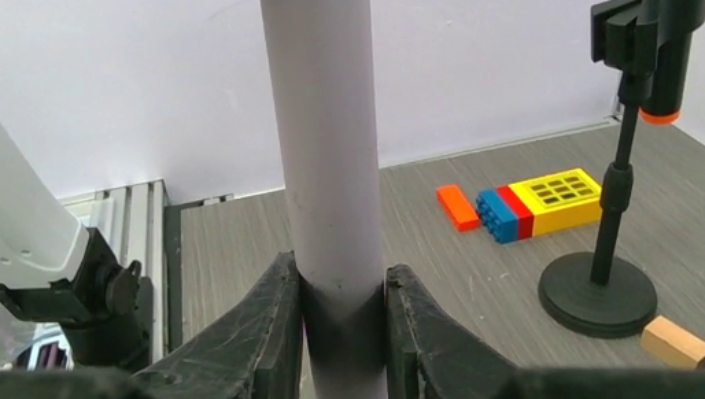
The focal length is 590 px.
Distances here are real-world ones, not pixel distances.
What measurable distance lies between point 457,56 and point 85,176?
537 millimetres

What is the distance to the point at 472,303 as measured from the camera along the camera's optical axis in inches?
23.25

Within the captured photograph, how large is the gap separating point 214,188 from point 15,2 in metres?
0.34

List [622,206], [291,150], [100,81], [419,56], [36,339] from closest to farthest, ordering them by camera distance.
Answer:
[291,150], [622,206], [36,339], [100,81], [419,56]

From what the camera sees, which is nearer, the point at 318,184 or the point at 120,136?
the point at 318,184

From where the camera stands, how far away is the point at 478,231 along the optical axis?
0.68 m

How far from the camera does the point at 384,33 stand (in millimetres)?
792

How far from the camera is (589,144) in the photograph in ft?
2.69

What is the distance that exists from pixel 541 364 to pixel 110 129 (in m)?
0.59

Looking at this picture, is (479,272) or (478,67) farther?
(478,67)

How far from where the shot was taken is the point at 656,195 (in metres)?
0.71

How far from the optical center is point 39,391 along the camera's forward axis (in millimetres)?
33

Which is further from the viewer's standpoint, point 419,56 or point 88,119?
point 419,56

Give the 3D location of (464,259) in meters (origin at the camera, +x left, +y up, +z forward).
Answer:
(-0.122, -0.066, 0.646)

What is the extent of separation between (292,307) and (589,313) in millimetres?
496

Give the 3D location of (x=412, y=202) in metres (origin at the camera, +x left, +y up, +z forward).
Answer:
(-0.075, -0.004, 0.742)

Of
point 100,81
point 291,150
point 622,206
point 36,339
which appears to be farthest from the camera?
point 100,81

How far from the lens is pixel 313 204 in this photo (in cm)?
11.7

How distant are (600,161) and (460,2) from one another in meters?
0.28

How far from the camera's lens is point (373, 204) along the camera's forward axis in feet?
0.40

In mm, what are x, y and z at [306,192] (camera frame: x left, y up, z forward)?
(9, 1, 116)

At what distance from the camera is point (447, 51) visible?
828 millimetres
